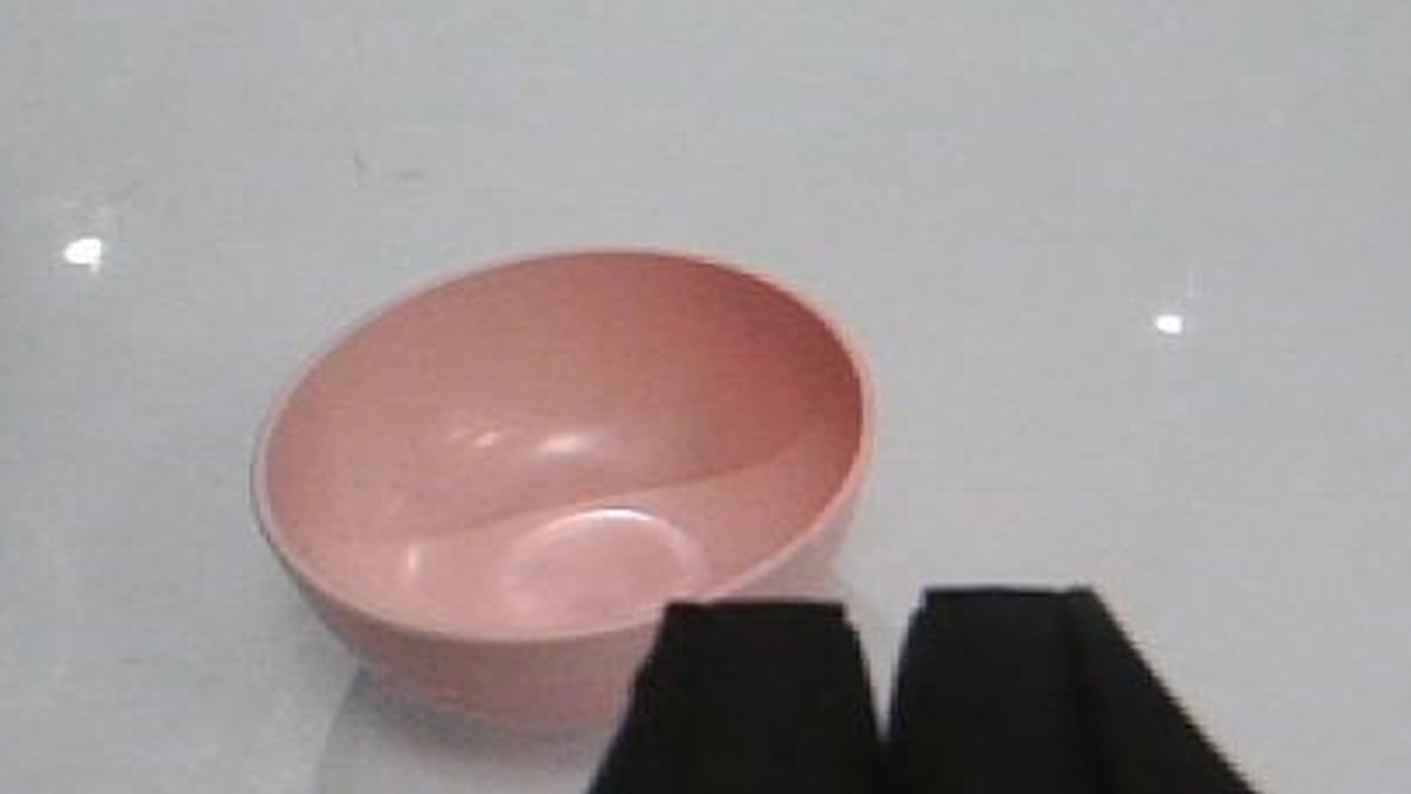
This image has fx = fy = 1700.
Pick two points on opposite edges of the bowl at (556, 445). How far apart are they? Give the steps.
Real size ≈ 13.0 cm
Edge pixels: (326, 619), (820, 309)
Size in the image = √((820 - 326)² + (619 - 309)²) = 583 px
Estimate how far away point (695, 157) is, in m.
0.582
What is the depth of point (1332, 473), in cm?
44.4
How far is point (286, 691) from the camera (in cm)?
38.6
